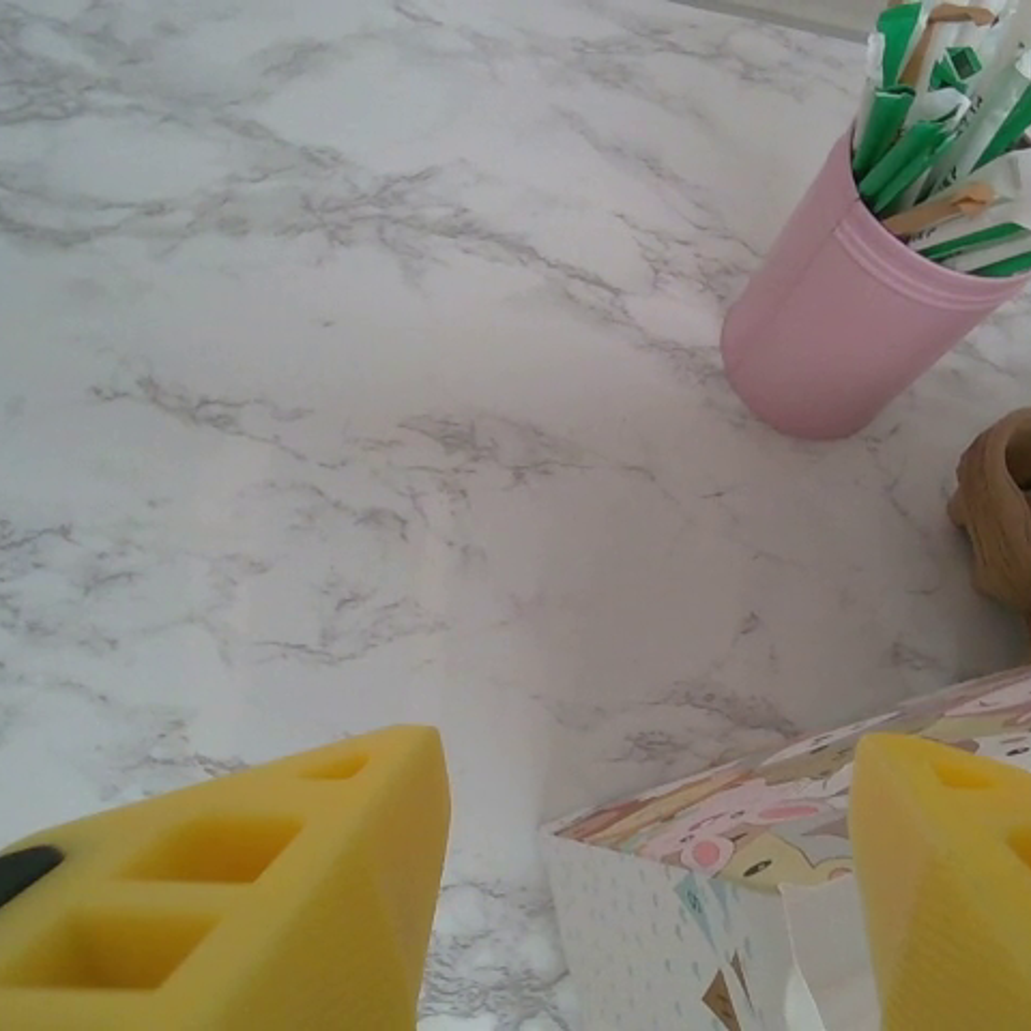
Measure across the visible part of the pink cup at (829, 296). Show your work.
Physical size ≈ 9.6 cm
Opposite edges: (772, 249), (923, 373)
Size in the image = √((923 - 772)² + (373 - 249)²) = 195 px
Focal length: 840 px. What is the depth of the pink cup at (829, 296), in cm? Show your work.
Depth = focal length · physical size / size in the image = 840 · 9.6 / 195 = 41.4 cm
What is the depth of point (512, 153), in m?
0.49
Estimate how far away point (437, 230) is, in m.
0.46
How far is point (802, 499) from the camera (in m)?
0.46
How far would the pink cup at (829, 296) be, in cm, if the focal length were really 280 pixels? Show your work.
Depth = focal length · physical size / size in the image = 280 · 9.6 / 195 = 13.8 cm
